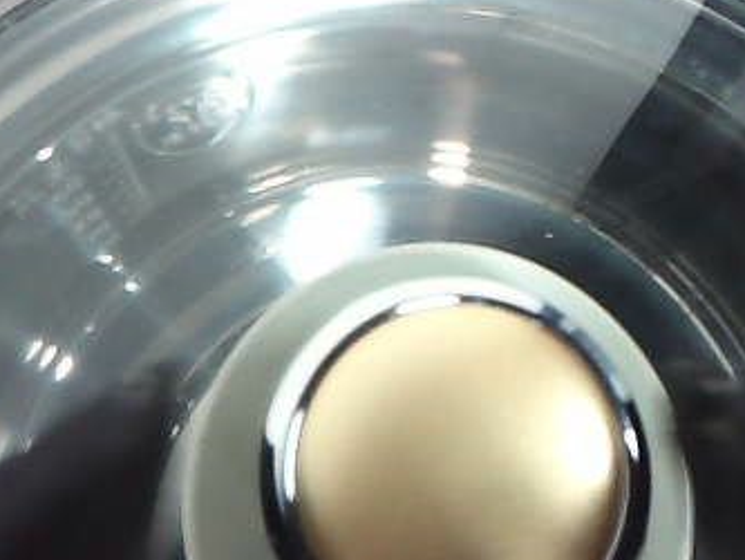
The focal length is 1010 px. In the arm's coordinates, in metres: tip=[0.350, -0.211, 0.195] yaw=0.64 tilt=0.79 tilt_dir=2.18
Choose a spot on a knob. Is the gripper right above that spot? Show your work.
Knob: at (466, 476)
Where the gripper would land: (425, 390)
Error right in the picture ≈ 0.004 m
Error up in the picture ≈ -0.013 m
Picture right, in the arm's axes = (cos(yaw), sin(yaw)) = (cos(0.64), sin(0.64)) = (0.802, 0.597)
Picture up, in the arm's axes = (-sin(yaw), cos(yaw)) = (-0.597, 0.802)
Move = error right * picture right + error up * picture up = 0.004 * (0.802, 0.597) + (-0.013) * (-0.597, 0.802) = (0.011, -0.008) m
Target = tip + move = (0.350, -0.211) + (0.011, -0.008) = (0.361, -0.219) m
Distance to move = sqrt(0.011^2 + (-0.008)^2) = 0.014 m
Lined up (within 0.02 m)? 0.014 < 0.02, so yes
